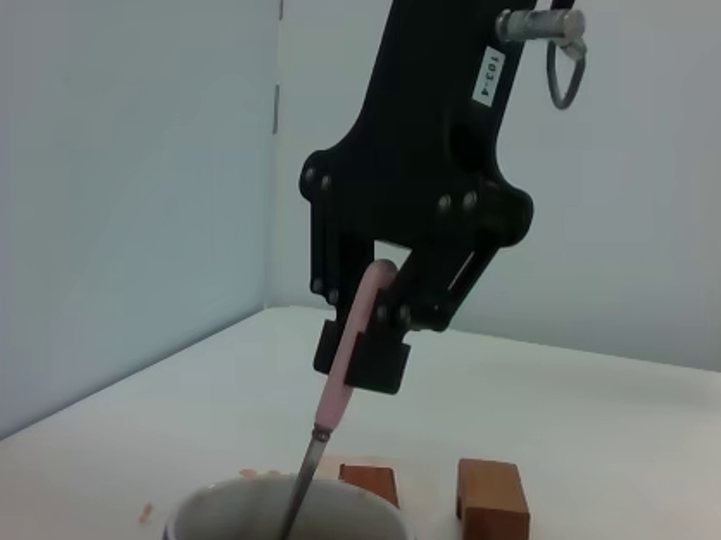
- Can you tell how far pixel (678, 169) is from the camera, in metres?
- 0.906 metres
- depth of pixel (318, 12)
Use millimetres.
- 953 millimetres
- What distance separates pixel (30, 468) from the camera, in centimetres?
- 58.8 centimetres
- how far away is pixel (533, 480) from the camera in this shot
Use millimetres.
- 622 millimetres
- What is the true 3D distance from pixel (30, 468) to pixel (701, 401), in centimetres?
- 47.9 centimetres
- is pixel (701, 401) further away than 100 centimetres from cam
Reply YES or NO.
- NO
